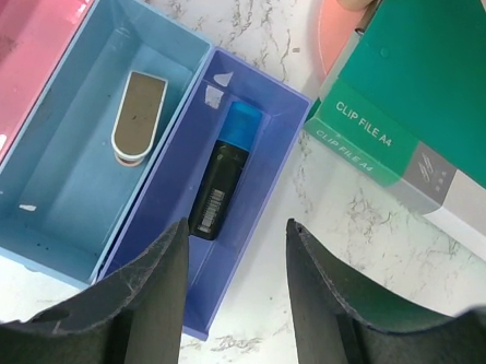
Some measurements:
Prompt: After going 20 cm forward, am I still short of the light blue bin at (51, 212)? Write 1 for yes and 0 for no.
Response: 0

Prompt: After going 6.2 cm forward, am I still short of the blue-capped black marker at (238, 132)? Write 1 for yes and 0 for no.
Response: 1

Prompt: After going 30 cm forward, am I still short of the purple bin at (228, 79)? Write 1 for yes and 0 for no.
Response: 0

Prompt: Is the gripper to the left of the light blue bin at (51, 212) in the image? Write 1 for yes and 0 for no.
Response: 0

